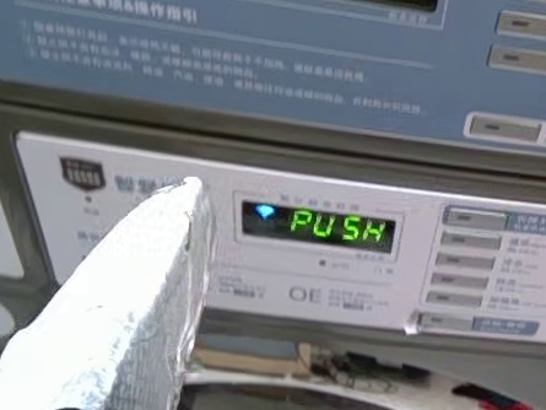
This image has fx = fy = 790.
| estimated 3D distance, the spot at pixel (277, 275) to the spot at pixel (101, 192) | 3.5 inches |
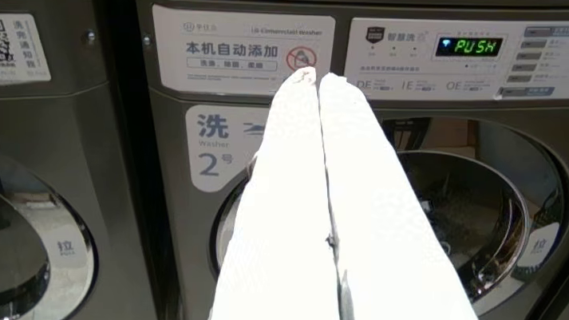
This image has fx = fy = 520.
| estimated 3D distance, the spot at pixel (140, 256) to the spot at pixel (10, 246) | 7.7 inches |
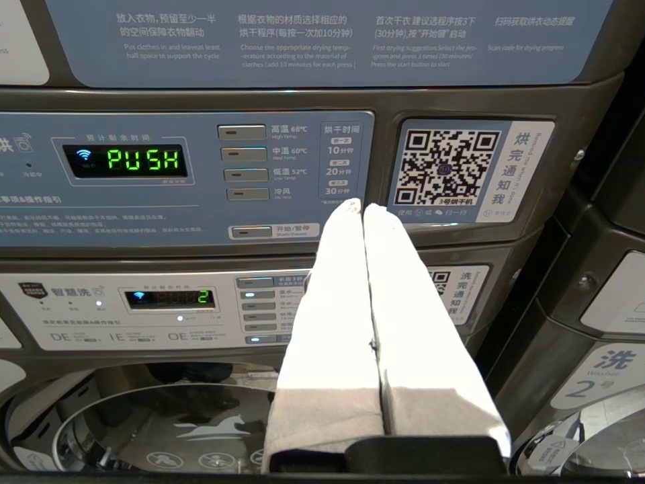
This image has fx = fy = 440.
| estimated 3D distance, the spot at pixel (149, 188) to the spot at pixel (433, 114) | 7.2 inches |
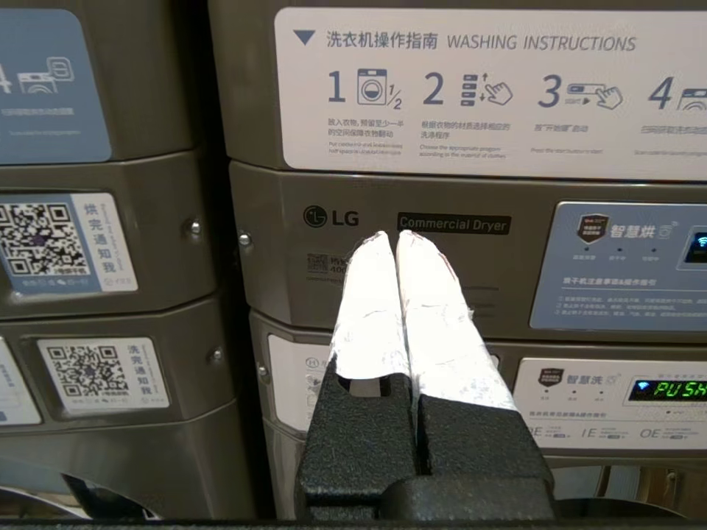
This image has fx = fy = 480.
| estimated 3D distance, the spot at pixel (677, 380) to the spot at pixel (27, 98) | 20.9 inches |
